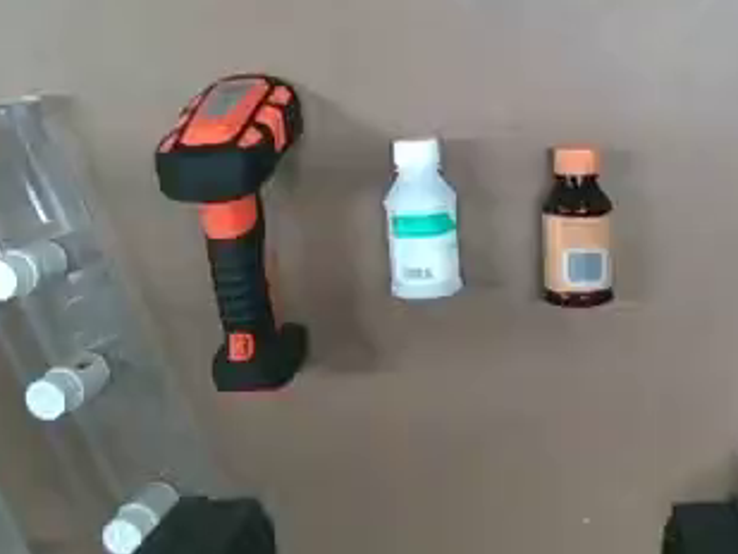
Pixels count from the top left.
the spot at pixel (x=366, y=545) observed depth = 69.3 cm
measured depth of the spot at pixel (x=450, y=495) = 66.7 cm
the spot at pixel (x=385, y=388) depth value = 65.8 cm
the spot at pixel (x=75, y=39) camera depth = 64.5 cm
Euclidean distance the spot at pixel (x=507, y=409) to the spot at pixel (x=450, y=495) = 7.8 cm
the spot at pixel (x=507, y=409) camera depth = 64.0 cm
